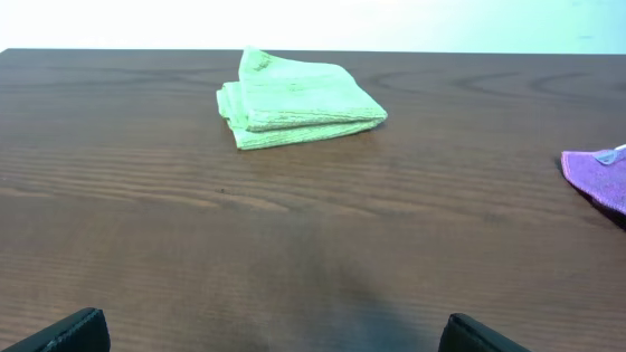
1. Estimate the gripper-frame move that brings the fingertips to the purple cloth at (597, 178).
11.5 in to the right, 2.0 in down, 9.0 in forward
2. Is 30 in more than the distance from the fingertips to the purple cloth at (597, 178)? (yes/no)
Yes
